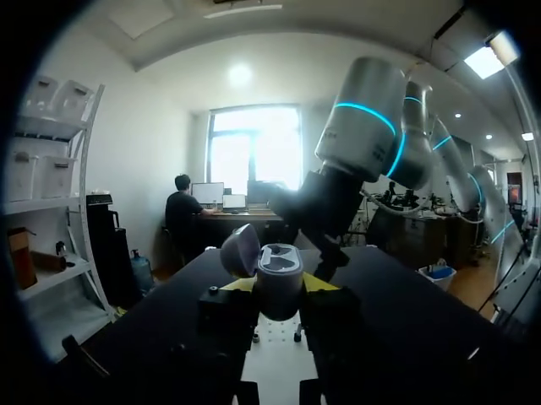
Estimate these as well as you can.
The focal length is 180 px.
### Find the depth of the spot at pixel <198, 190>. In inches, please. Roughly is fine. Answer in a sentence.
The spot at pixel <198, 190> appears at a camera distance of 101 inches.

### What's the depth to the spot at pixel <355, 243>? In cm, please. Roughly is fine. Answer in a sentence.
The spot at pixel <355, 243> lies at roughly 224 centimeters from the camera.

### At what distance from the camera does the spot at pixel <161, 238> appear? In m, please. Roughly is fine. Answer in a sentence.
The camera is separated from the spot at pixel <161, 238> by 2.06 meters.

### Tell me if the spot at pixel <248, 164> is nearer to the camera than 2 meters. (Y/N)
N

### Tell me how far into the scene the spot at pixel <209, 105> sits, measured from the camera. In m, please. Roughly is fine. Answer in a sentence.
The spot at pixel <209, 105> lies at roughly 2.55 meters from the camera.

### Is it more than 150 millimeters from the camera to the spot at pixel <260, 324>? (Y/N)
Y

